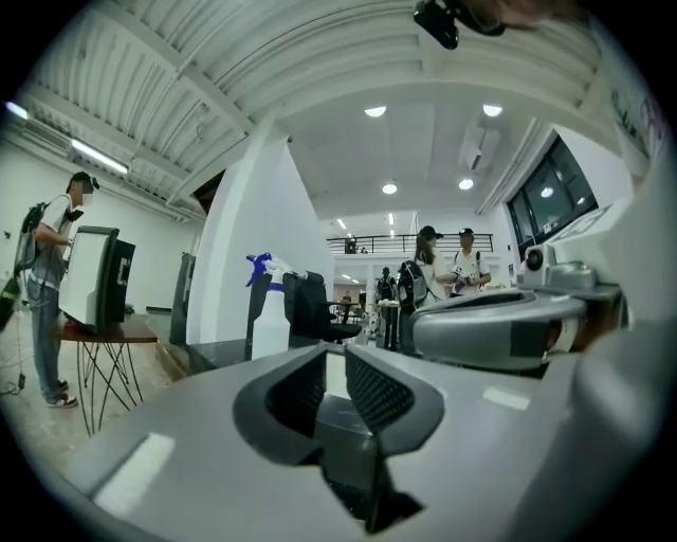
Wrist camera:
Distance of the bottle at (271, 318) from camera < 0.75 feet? nope
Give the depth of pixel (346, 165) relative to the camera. 17.8 feet
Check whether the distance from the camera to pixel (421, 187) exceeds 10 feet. yep
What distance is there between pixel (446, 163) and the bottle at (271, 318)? 23.0 feet
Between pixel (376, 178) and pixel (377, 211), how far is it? 4.5 feet
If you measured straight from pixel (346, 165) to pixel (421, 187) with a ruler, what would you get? 11.1 feet
